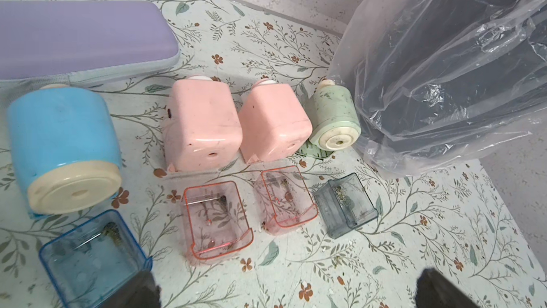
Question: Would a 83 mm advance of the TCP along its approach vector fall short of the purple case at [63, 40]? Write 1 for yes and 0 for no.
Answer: 1

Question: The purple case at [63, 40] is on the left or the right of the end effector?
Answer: Left, I think.

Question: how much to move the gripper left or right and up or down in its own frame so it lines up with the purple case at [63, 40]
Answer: You'd move 199 mm to the left and 43 mm up.

